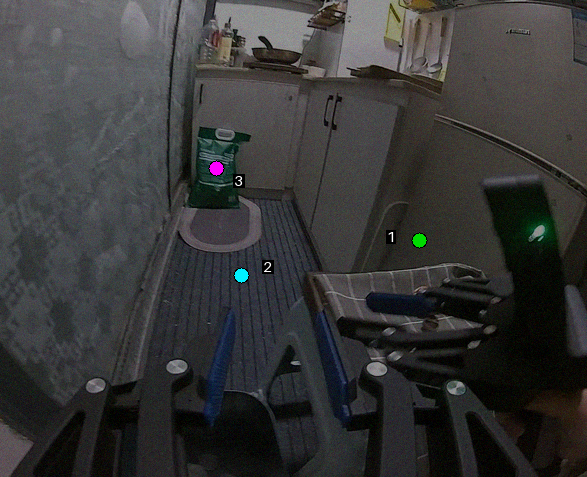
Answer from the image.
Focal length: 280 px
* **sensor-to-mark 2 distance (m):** 1.001
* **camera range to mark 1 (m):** 0.606
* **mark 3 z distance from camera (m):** 1.326
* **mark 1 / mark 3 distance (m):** 1.057
